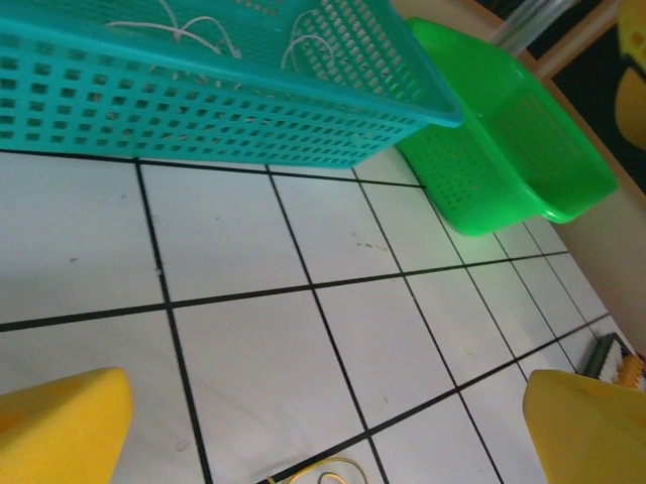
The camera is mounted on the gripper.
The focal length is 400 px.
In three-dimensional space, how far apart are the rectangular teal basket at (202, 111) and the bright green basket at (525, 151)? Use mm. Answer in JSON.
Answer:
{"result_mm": 586}
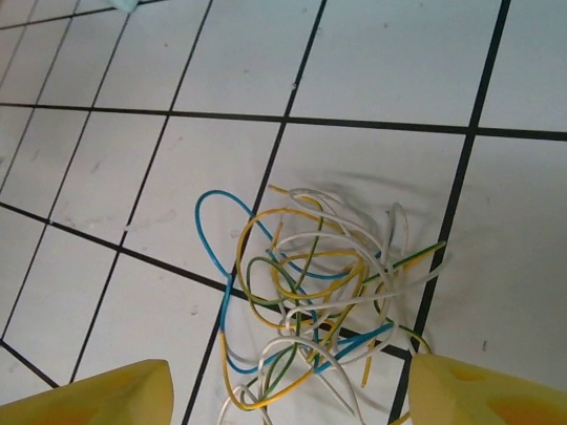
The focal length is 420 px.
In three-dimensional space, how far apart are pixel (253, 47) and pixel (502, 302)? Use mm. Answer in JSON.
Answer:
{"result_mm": 206}
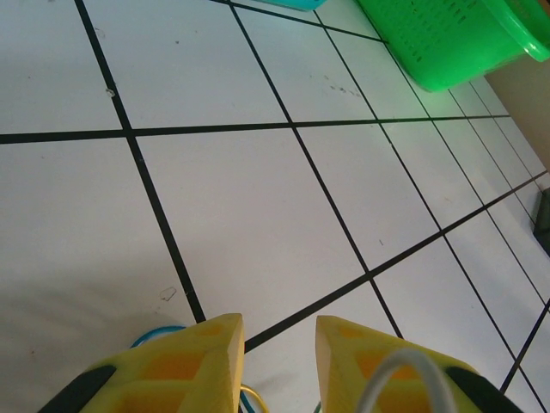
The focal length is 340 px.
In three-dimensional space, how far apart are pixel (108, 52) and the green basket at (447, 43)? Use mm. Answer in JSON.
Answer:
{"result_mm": 292}
